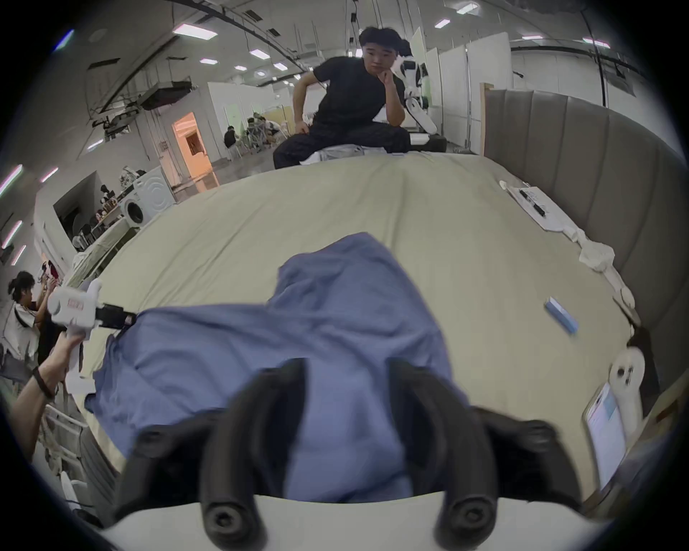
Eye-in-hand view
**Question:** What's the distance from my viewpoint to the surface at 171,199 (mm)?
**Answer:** The surface at 171,199 sits about 2094 mm away.

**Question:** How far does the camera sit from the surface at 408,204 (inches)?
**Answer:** Its depth is about 16.3 in.

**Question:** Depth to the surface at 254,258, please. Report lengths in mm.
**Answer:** 352 mm from the camera.

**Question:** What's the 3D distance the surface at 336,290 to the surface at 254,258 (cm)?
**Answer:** Roughly 19.2 cm in a straight line.

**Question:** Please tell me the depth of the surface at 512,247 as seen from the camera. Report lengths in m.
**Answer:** Maybe 0.275 m.

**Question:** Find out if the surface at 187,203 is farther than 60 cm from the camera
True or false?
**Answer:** True

